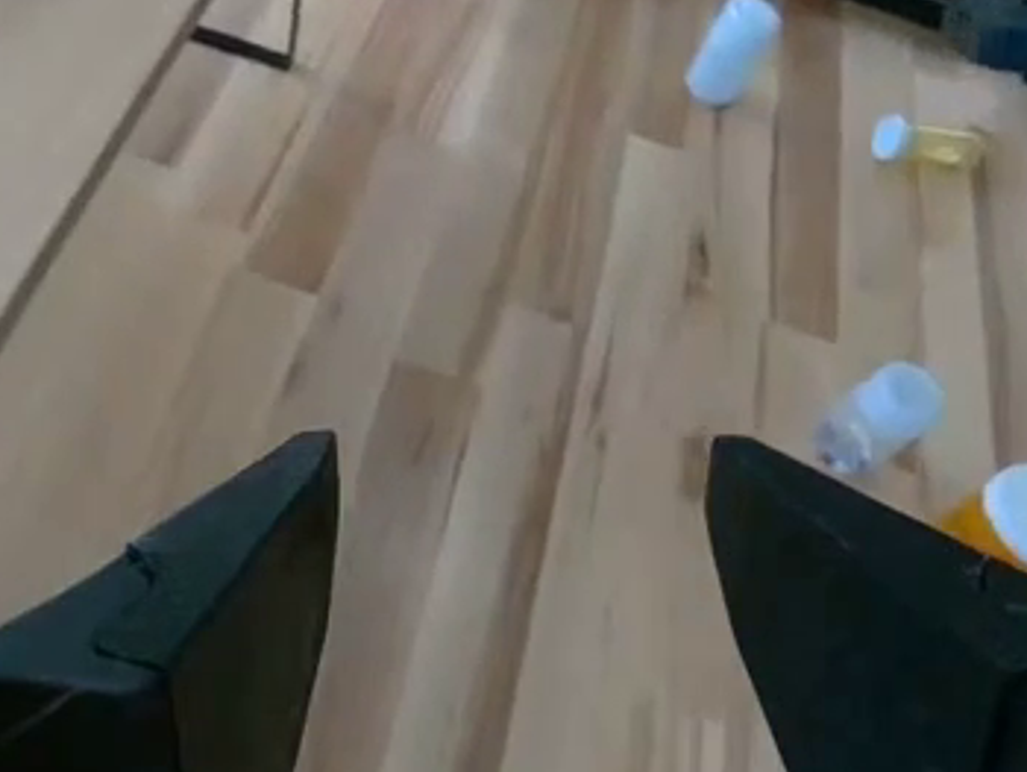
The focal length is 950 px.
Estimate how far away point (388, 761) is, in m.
0.36
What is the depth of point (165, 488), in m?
0.39
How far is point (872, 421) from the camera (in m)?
0.43
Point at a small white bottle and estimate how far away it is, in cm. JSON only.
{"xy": [890, 412], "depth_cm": 42.3}
